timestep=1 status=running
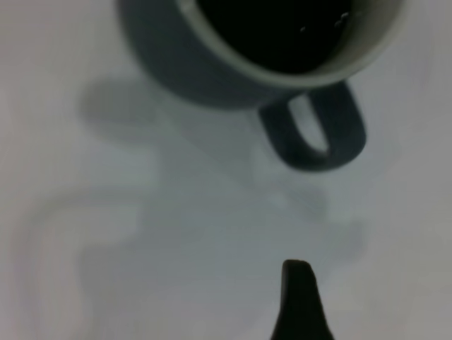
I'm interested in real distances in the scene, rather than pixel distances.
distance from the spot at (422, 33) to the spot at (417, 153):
7.1 centimeters
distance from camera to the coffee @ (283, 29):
21.9 centimeters
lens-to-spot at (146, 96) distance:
21.0 centimeters
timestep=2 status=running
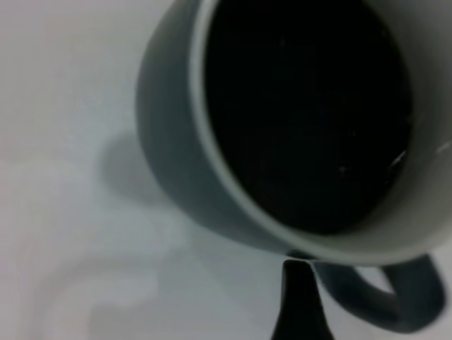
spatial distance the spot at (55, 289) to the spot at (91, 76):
8.7 centimeters
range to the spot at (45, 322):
17.4 centimeters
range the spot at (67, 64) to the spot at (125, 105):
2.7 centimeters
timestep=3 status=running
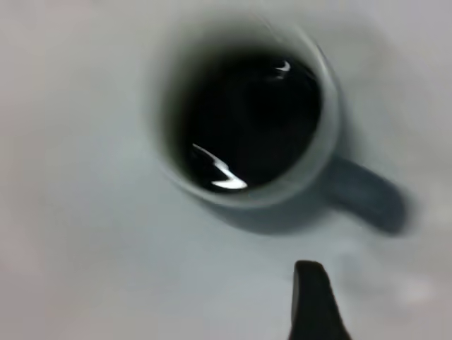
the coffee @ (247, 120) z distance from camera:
28.3 centimeters
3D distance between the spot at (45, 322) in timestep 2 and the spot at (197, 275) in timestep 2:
6.4 centimeters
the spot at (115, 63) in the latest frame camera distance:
32.0 centimeters
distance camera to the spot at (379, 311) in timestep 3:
24.2 centimeters
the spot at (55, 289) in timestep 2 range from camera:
17.4 centimeters
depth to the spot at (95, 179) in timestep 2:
17.6 centimeters
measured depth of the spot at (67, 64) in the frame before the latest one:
17.1 centimeters
